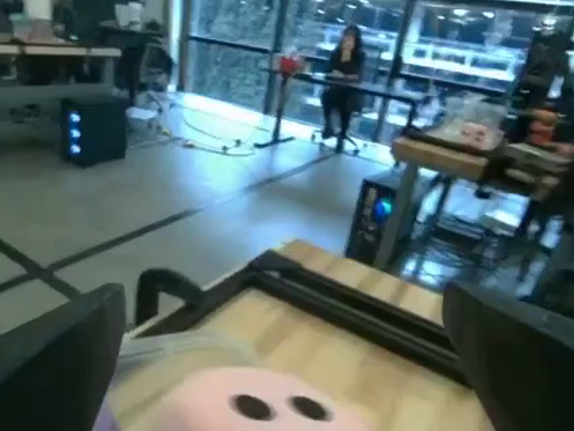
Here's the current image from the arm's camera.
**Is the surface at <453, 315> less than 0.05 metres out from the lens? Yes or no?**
No

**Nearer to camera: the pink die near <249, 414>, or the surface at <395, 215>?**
The pink die near <249, 414>

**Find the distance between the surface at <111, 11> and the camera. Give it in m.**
3.64 metres

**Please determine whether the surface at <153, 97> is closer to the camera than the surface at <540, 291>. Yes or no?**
No

